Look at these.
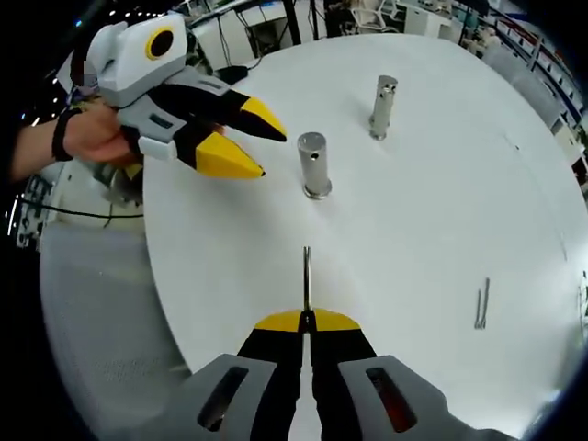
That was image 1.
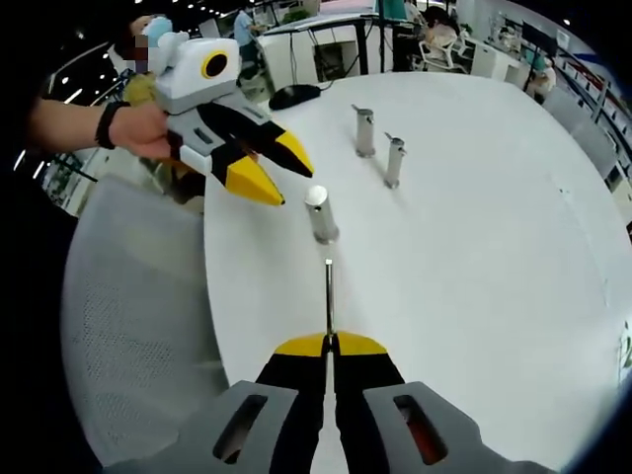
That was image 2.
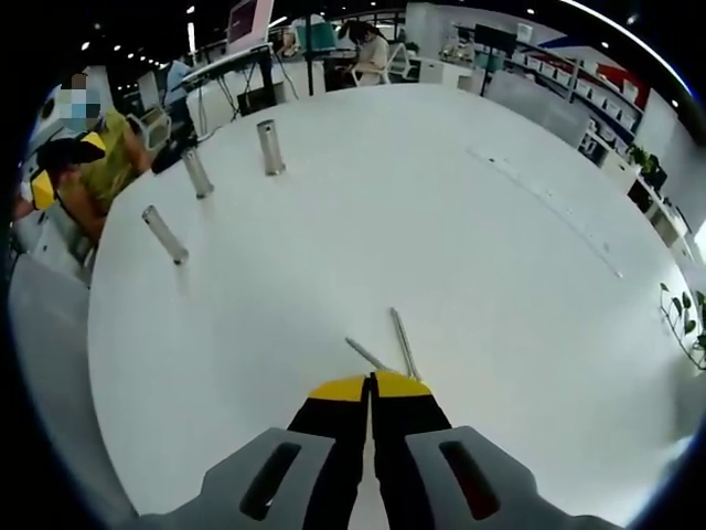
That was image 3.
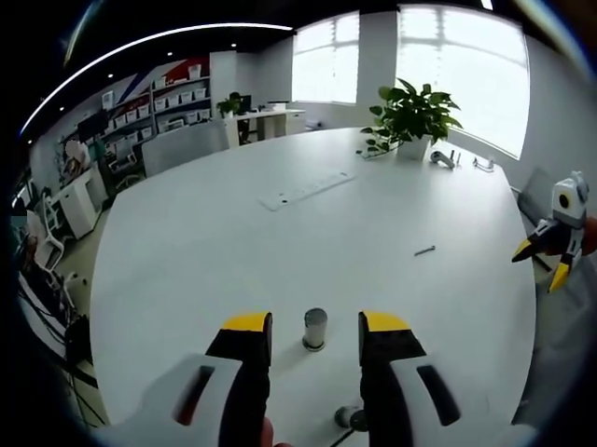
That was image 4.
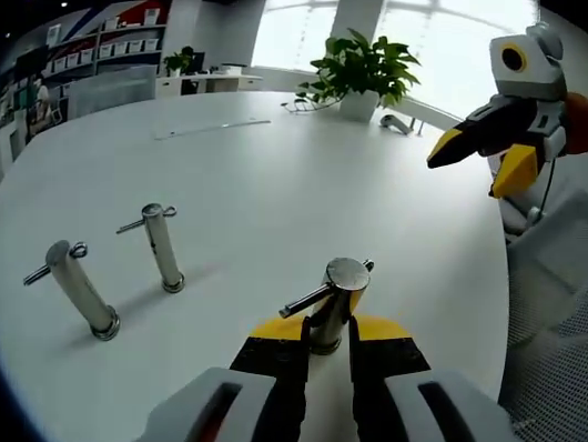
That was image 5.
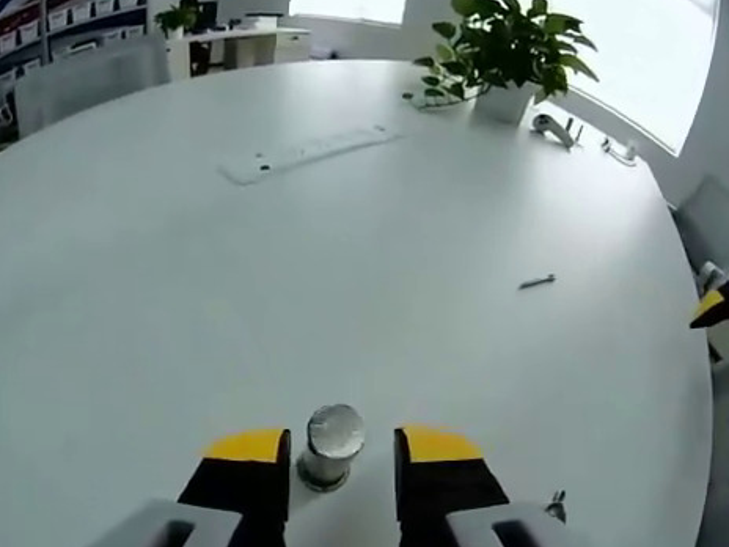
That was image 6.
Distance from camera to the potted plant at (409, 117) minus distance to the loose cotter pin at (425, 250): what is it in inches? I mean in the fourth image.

Approx. 12.9 in.

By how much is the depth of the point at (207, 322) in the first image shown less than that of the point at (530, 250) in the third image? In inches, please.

1.5 in.

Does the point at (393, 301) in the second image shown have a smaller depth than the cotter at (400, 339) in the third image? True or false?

False.

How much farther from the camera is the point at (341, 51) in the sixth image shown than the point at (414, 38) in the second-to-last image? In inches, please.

45.7 in.

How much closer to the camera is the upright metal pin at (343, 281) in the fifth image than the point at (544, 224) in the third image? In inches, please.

4.4 in.

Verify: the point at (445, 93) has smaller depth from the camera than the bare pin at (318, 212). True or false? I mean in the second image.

False.

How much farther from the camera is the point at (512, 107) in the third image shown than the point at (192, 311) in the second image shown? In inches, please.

16.2 in.

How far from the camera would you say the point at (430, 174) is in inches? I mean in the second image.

Approx. 9.0 in.

